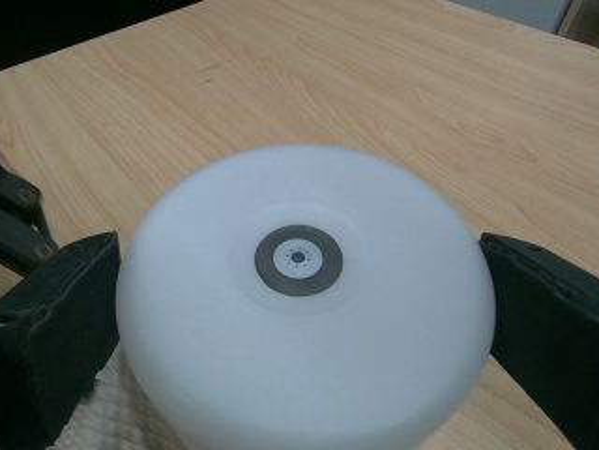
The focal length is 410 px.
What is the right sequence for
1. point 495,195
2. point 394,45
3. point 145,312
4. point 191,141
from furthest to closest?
point 394,45 > point 191,141 > point 495,195 > point 145,312

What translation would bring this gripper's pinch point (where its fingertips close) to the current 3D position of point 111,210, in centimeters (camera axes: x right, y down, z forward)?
(-12.4, -1.6, 14.8)

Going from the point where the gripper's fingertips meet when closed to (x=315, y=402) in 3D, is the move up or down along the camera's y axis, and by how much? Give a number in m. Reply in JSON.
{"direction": "down", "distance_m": 0.022}

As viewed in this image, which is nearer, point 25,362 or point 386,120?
point 25,362

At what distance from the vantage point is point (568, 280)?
0.240ft

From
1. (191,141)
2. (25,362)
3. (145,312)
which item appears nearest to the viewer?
(25,362)

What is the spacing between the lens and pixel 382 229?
8.5 centimetres

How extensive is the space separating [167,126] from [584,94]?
1.110 ft

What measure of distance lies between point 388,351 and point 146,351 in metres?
0.042

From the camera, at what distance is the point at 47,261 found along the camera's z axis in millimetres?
72

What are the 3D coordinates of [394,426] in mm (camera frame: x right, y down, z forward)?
(15, 32, 67)

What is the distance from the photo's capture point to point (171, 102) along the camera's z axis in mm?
345

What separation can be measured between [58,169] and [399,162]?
249mm

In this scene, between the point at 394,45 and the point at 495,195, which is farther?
the point at 394,45

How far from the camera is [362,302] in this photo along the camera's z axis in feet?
0.249

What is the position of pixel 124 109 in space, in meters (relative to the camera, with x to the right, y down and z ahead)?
(-0.151, -0.100, 0.339)

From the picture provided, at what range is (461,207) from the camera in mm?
266

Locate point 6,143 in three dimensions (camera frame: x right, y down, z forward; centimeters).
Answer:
(-23.8, -6.6, 30.8)

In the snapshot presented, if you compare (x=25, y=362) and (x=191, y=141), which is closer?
(x=25, y=362)

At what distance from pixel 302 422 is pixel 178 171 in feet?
0.817

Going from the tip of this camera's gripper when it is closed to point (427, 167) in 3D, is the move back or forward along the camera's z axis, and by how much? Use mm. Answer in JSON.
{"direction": "forward", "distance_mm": 177}

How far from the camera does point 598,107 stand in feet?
1.106

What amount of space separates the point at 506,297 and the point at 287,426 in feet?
0.161

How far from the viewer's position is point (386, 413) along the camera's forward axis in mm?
67

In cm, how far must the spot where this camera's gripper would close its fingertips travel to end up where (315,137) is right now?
21.3

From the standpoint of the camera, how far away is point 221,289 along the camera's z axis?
75 mm

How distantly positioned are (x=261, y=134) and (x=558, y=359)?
0.271m
